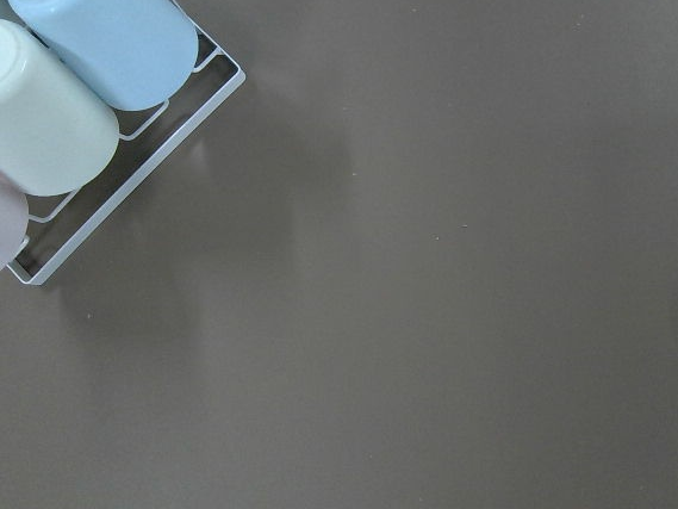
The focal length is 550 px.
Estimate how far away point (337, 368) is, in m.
0.39
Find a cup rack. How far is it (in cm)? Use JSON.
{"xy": [151, 134], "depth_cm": 43.0}
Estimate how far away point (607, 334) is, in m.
0.39
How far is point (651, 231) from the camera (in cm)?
39.3
